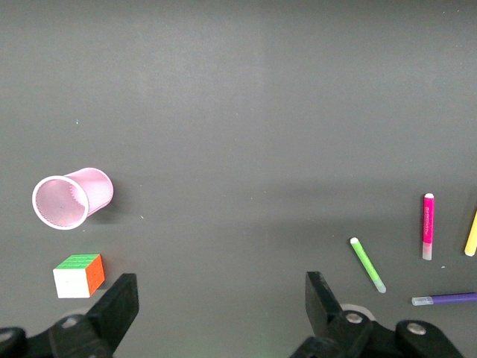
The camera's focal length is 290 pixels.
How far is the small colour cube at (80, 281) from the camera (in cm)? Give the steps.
Actual span ≈ 8.8 cm
Opposite edges: (76, 254), (83, 298)
Span in pixels = sqrt((83 - 76)^2 + (298 - 254)^2) = 45 px
Depth = focal length * actual span / span in pixels = 290 * 8.8 / 45 = 56.7 cm
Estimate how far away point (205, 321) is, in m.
0.612
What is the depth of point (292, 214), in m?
0.551
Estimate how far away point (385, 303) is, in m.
0.589
